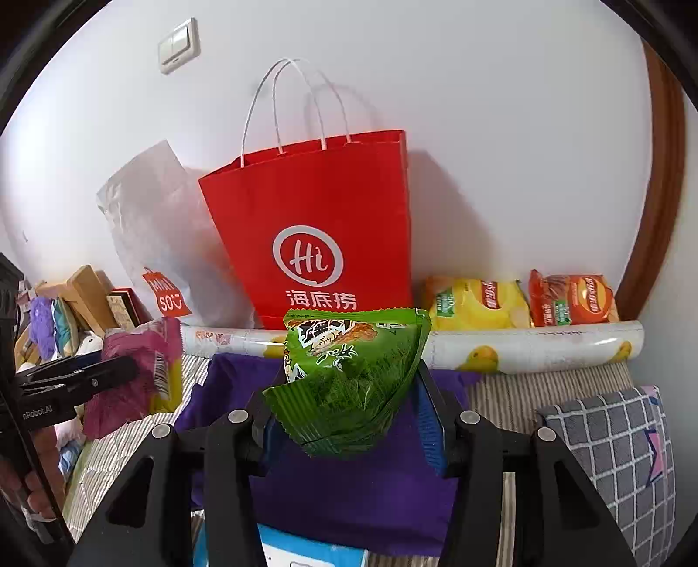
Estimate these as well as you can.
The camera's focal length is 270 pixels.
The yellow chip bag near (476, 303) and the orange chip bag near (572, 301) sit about 173 millimeters from each other.
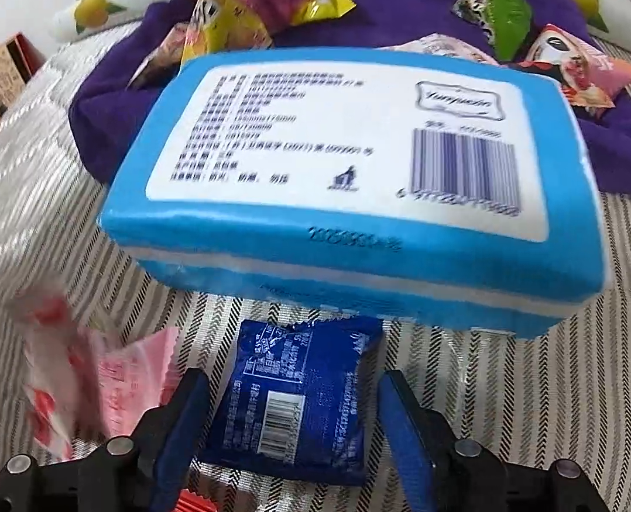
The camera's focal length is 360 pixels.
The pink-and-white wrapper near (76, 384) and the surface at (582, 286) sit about 189 millimeters from each other.
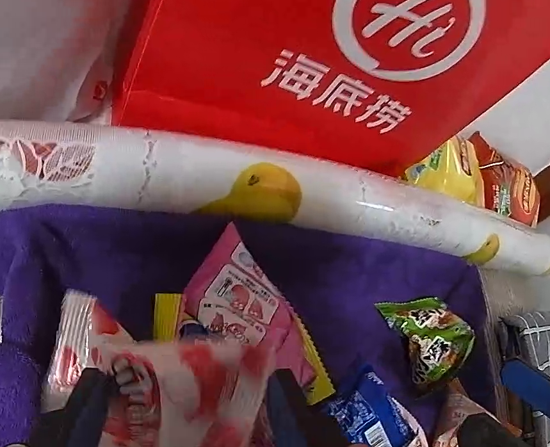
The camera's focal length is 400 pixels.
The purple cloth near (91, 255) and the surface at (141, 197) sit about 35 millimeters from each other.
